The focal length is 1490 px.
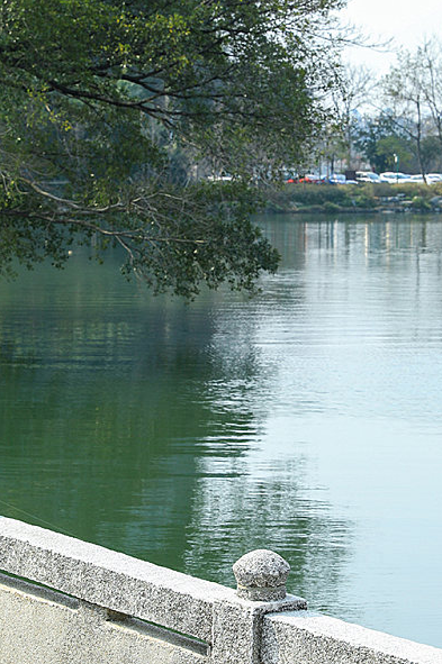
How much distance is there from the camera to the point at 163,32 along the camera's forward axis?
23.6 metres

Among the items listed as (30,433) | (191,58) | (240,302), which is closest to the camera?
(30,433)

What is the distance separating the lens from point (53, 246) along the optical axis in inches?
1039

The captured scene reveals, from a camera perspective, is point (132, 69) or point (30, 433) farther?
point (132, 69)

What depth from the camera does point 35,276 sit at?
4707 cm

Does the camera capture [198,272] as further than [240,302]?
No

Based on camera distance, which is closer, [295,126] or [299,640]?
[299,640]

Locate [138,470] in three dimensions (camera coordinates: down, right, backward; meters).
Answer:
(1.69, -1.00, -18.21)

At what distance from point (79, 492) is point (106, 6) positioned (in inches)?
356

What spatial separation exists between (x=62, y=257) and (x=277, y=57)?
519cm

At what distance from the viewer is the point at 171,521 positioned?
51.0ft

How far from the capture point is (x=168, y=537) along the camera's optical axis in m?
14.8

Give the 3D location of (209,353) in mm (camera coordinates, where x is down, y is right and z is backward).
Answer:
(408, -213, -28464)

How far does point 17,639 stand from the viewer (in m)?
7.36

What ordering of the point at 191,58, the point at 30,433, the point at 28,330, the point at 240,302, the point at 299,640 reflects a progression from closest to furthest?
1. the point at 299,640
2. the point at 30,433
3. the point at 191,58
4. the point at 28,330
5. the point at 240,302

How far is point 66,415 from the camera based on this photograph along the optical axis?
21.9m

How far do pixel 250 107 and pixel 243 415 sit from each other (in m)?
6.66

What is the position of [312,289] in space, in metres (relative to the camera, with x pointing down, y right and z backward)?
(-1.23, 2.62, -42.95)

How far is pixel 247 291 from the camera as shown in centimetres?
4293

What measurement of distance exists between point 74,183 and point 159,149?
1.86m

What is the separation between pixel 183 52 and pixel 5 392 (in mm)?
6250

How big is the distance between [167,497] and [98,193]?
31.1 feet

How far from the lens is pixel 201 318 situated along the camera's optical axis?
3538 cm
